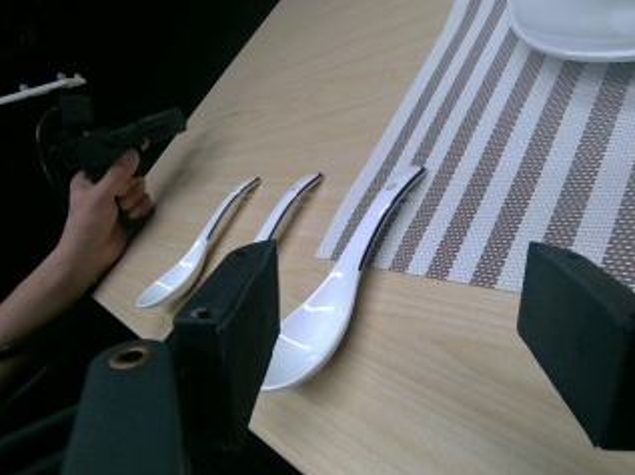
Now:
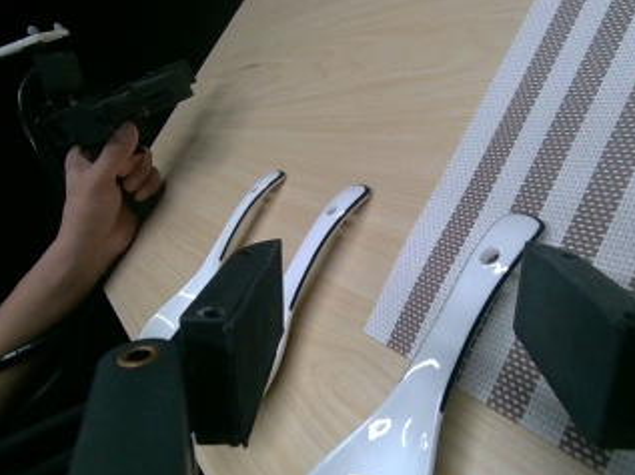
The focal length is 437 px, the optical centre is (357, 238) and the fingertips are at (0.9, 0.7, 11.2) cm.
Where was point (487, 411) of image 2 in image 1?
[390, 273]
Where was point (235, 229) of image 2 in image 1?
[218, 220]
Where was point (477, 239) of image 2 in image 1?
[389, 186]
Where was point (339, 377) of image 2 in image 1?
[297, 287]
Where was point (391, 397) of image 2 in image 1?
[323, 285]
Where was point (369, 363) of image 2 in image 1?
[317, 272]
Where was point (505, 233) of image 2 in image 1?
[404, 175]
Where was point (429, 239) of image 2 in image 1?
[359, 193]
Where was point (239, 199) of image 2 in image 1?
[221, 202]
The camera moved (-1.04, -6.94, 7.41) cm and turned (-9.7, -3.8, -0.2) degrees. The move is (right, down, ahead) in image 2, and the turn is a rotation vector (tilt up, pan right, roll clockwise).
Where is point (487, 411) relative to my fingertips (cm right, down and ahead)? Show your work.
Match in image 1: (390, 273)
Lens distortion: small
With the camera's turn undone = (390, 273) rotated by (9.7, 3.8, 0.2) degrees = (419, 199)
Disparity in y = 199 - 411 = -212 px
Pixels from centre = 199 - 238 = -39 px
Depth = (focal length * move down - pixels from centre * move ahead) / disparity = (437 * (-6.94) - (-39) * 7.41) / (-212) = (-3032.78 - (-288.99)) / (-212) = -2743.79 / (-212) = 12.9 cm
Right of the camera = (x - centre x) * depth / focal length = (487 - 357) * 12.9 / 437 = 3.8 cm
Down from the camera = (y - centre y) * depth / focal length = (411 - 238) * 12.9 / 437 = 5.1 cm
Offset = (right, down, depth) - fingertips = (3.8, 5.1, 12.9) - (0.9, 0.7, 11.2) = (2.9, 4.4, 1.7) cm
Would the fingertips close on that exact spot? no
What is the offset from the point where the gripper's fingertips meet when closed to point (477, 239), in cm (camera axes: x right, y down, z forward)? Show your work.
Match in image 1: (389, 186)
Lens distortion: small
With the camera's turn undone = (389, 186) rotated by (9.7, 3.8, 0.2) degrees = (420, 108)
Disparity in y = 108 - 239 = -131 px
Pixels from centre = 108 - 238 = -130 px
Depth = (focal length * move down - pixels from centre * move ahead) / disparity = (437 * (-6.94) - (-130) * 7.41) / (-131) = (-3032.78 - (-963.3)) / (-131) = -2069.48 / (-131) = 15.8 cm
Right of the camera = (x - centre x) * depth / focal length = (477 - 357) * 15.8 / 437 = 4.3 cm
Down from the camera = (y - centre y) * depth / focal length = (239 - 238) * 15.8 / 437 = 0.0 cm
Offset = (right, down, depth) - fingertips = (4.3, 0.0, 15.8) - (0.9, 0.7, 11.2) = (3.4, -0.7, 4.6) cm
Would the fingertips close on that exact spot? no
